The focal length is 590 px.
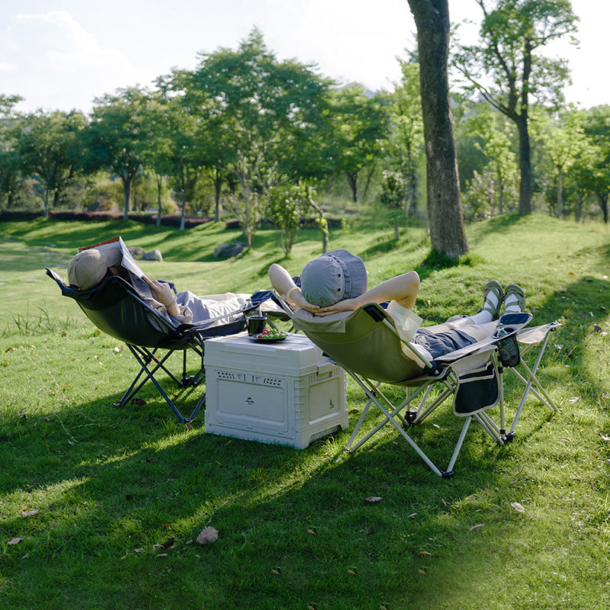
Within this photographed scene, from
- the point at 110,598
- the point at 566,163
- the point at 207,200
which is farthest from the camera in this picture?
the point at 207,200

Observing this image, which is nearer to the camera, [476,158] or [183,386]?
[183,386]

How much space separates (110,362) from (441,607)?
4070mm

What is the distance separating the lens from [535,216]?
1603 cm

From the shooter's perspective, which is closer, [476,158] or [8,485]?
[8,485]

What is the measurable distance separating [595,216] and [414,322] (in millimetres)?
40208

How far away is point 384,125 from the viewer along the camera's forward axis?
28.5 m

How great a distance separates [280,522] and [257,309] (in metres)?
1.97

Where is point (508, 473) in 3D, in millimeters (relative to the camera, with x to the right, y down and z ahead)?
(993, 825, 2861)

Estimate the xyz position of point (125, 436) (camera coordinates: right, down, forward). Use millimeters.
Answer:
(-1087, 796, 3543)

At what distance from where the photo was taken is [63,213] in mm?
34594

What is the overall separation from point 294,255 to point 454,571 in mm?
13719

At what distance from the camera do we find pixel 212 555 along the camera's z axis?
2230mm

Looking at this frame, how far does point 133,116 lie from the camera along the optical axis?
111 ft

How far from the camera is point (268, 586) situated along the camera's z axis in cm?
203

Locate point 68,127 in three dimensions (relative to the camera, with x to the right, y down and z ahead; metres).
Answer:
(-15.06, -11.28, 37.25)

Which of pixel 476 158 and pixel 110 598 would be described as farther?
pixel 476 158

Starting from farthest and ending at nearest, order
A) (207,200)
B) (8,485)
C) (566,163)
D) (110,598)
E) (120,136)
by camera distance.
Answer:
(207,200), (120,136), (566,163), (8,485), (110,598)

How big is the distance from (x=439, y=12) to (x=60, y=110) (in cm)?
3821

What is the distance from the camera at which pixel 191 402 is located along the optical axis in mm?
4160

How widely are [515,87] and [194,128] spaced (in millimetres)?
16716

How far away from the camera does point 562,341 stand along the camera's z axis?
5.21 metres

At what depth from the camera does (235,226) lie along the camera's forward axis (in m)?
29.3
